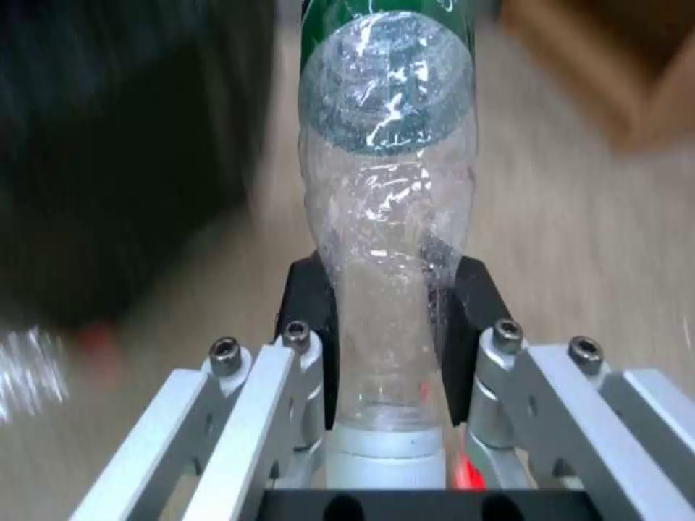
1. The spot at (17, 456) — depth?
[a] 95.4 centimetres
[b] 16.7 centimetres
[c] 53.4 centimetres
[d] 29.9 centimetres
[d]
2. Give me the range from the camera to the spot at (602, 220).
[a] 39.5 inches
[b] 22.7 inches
[b]
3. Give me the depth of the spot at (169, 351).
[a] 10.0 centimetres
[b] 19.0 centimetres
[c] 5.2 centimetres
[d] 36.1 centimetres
[d]
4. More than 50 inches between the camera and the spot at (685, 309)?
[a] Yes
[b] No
[b]
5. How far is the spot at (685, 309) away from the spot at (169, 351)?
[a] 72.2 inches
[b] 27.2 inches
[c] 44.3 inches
[b]
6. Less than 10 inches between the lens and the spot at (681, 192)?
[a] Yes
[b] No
[b]
